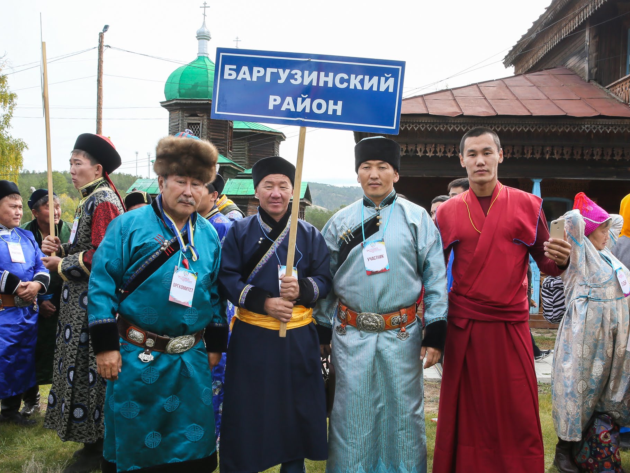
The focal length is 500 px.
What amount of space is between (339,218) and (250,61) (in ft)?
3.32

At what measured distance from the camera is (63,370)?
10.5 feet

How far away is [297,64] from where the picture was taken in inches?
101

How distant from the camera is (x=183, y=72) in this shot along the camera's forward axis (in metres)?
22.7

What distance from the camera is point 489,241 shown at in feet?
9.18

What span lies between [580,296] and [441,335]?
4.39ft

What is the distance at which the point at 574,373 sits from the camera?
10.9 ft

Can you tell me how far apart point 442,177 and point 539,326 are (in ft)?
10.8

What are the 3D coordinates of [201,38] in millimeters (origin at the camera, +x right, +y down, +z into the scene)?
(-5876, -10231, 25682)

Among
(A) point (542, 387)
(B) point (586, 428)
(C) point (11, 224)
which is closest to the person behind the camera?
(B) point (586, 428)

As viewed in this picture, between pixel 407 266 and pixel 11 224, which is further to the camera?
pixel 11 224

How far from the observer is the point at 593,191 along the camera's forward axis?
1079 centimetres

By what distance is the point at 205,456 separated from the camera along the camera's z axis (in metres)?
2.57

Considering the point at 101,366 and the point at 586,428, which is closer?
the point at 101,366

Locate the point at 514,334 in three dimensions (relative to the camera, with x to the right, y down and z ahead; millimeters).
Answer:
(1106, 542, 2738)

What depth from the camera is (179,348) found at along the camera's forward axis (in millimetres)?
2520

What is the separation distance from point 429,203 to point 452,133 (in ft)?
8.55

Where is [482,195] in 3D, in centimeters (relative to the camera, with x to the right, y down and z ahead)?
(102, -25, 303)

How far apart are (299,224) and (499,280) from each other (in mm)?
1170

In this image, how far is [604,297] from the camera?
11.1 ft

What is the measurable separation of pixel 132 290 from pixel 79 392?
1.15 meters

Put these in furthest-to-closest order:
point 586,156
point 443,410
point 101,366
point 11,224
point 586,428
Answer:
point 586,156, point 11,224, point 586,428, point 443,410, point 101,366

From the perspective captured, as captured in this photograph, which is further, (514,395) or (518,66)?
(518,66)
